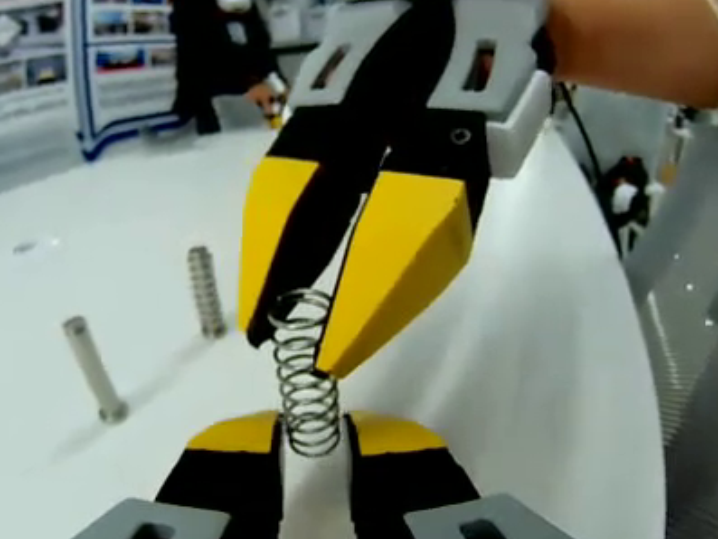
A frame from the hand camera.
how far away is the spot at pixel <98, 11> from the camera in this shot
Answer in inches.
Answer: Close to 57.1 inches.
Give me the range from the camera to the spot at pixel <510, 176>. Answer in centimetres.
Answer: Around 9.3 centimetres.
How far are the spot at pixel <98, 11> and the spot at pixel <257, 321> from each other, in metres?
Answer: About 2.475 metres apart.
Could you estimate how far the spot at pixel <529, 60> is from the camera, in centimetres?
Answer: It's roughly 8.6 centimetres from the lens.
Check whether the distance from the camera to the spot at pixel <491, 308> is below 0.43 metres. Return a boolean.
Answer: true
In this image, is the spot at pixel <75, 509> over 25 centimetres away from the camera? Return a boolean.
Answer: false
